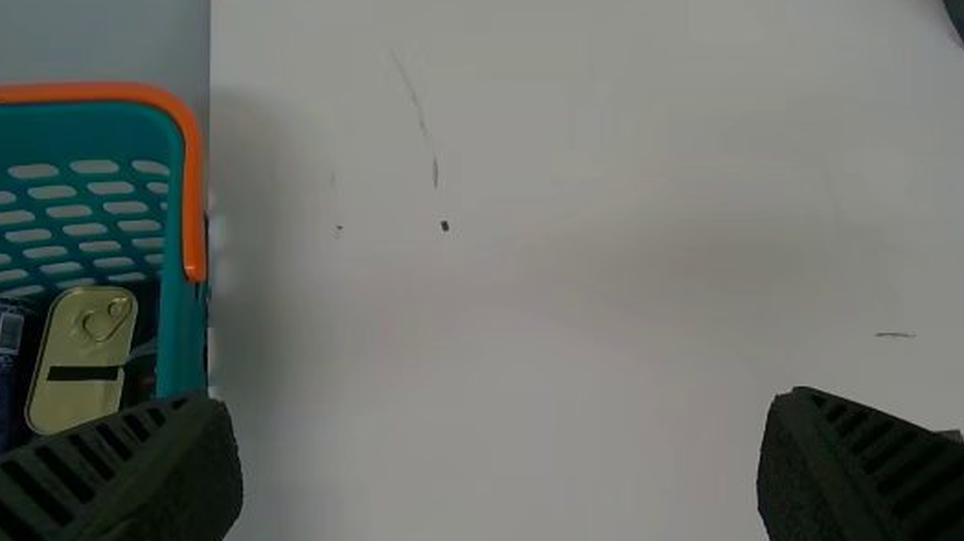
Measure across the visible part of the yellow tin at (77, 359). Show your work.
Real span ≈ 5.6 cm
Endpoints: (39, 352), (122, 369)
Span in the image = √((122 - 39)² + (369 - 352)²) = 85 px
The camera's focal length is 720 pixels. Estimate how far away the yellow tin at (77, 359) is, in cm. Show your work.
Depth = focal length × real span / span in the image = 720 × 5.6 / 85 = 47.4 cm
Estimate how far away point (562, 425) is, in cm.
36.6
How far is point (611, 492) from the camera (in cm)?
35.5
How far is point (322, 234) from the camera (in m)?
0.397
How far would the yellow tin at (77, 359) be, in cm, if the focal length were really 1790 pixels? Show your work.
Depth = focal length × real span / span in the image = 1790 × 5.6 / 85 = 117.9 cm
